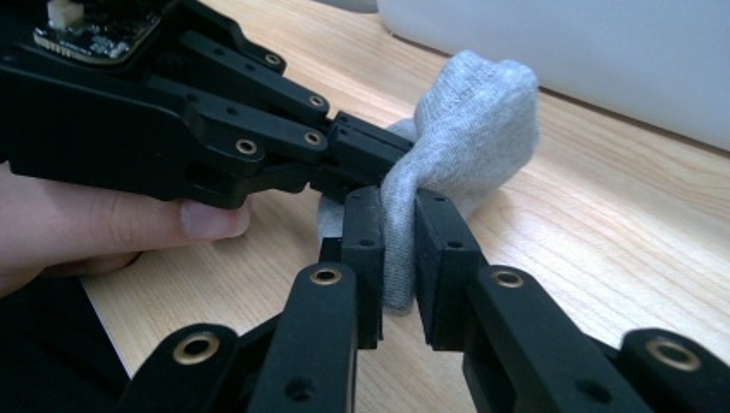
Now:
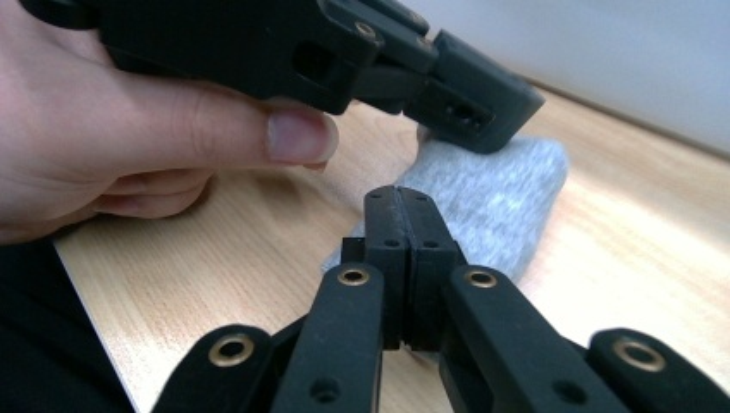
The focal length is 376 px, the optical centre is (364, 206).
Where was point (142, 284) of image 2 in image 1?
[163, 320]
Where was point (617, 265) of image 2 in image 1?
[627, 284]
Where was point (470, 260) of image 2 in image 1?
hidden
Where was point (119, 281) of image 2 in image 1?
[142, 317]
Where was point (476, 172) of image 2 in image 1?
moved
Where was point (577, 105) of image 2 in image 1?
[585, 111]
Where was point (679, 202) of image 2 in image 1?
[692, 212]
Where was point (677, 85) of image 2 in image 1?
[687, 90]
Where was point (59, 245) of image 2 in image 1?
[86, 283]
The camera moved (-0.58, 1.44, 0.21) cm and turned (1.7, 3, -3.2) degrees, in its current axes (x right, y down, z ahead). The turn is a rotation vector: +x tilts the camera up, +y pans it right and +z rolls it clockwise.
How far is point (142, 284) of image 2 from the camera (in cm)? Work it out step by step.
In image 1: (163, 320)
Lens distortion: small
Without the rotation = (163, 320) rotated by (-1.7, -3, 3.2) degrees = (128, 324)
Shift in y = 324 - 284 = 40 px
Pixels from centre = 324 - 206 = 118 px
Depth = (focal length × move down - pixels from centre × move ahead) / shift = (376 × 1.44 - 118 × 0.21) / 40 = (541.44 - 24.78) / 40 = 516.66 / 40 = 12.9 cm
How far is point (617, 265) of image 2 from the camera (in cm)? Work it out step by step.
In image 1: (627, 284)
Lens distortion: small
Without the rotation = (627, 284) rotated by (-1.7, -3, 3.2) degrees = (596, 307)
Shift in y = 307 - 265 = 42 px
Pixels from centre = 307 - 206 = 101 px
Depth = (focal length × move down - pixels from centre × move ahead) / shift = (376 × 1.44 - 101 × 0.21) / 42 = (541.44 - 21.21) / 42 = 520.23 / 42 = 12.4 cm
